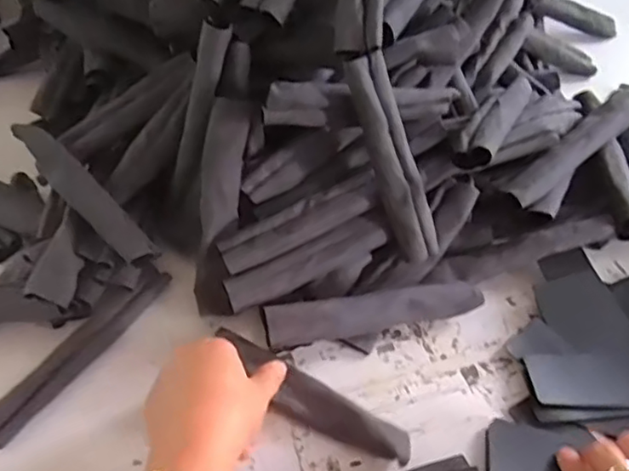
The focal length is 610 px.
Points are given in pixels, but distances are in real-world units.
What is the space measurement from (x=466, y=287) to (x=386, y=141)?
0.149 m

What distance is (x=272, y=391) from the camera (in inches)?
17.44

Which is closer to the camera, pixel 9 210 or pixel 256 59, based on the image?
pixel 256 59

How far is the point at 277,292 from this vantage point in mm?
498

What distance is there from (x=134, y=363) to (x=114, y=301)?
58 mm

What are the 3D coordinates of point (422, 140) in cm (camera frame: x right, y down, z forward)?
(9.9, -8.7, 56.1)

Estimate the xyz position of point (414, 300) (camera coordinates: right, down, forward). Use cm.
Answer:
(8.5, 5.5, 51.3)

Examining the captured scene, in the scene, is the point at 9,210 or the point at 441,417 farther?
the point at 9,210

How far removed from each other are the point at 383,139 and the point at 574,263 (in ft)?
0.736

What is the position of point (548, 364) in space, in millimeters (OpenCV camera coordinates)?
(191, 106, 500)

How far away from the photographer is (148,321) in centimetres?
50.9

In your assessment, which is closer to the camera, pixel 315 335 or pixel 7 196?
pixel 315 335

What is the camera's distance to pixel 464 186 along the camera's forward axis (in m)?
0.553

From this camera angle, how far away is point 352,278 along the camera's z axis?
53.6 cm

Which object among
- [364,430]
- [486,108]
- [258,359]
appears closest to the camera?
[364,430]

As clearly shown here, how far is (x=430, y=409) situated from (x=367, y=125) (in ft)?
0.755

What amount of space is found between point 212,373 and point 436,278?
0.241 m

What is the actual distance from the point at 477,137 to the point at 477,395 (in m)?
0.213

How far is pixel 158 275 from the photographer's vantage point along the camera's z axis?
0.534 metres

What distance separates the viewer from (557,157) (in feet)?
1.879

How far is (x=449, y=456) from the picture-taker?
1.486 feet

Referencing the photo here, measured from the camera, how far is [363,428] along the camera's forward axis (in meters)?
0.448

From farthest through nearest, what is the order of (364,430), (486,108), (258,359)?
(486,108)
(258,359)
(364,430)
